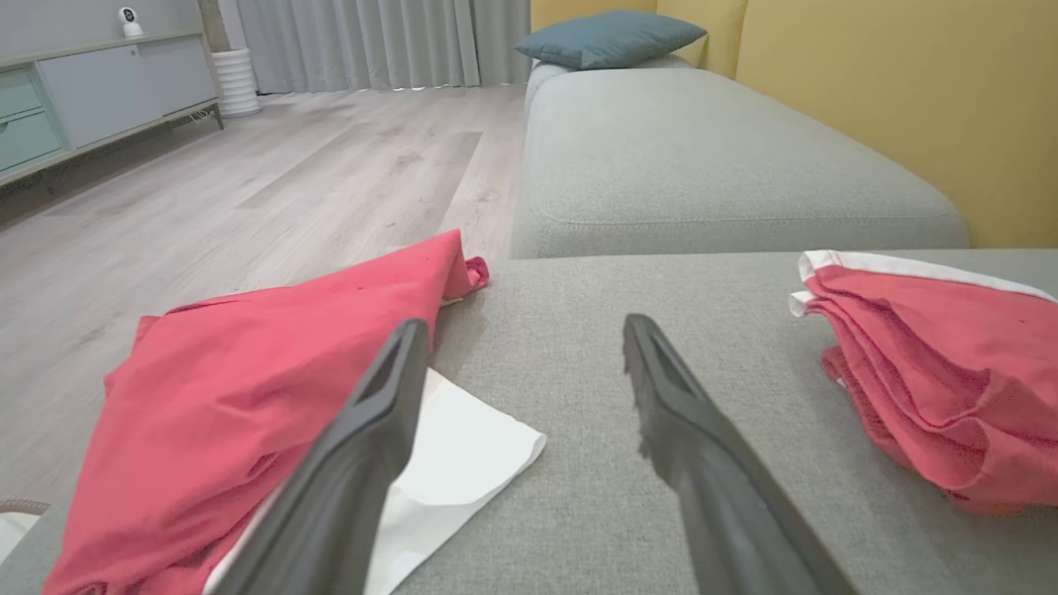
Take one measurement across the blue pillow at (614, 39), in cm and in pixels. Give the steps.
Actual size ≈ 64.5 cm
Edges: (515, 48), (705, 31)
Size in pixels = sqrt((705 - 515)^2 + (48 - 31)^2) = 191 px
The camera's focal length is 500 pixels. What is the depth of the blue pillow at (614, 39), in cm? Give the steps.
Distance = focal length * actual size / size in pixels = 500 * 64.5 / 191 = 168.8 cm
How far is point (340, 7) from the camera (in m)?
3.336
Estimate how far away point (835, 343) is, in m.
0.299
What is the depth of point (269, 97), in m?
3.481
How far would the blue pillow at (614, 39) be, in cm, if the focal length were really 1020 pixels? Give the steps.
Distance = focal length * actual size / size in pixels = 1020 * 64.5 / 191 = 344.5 cm
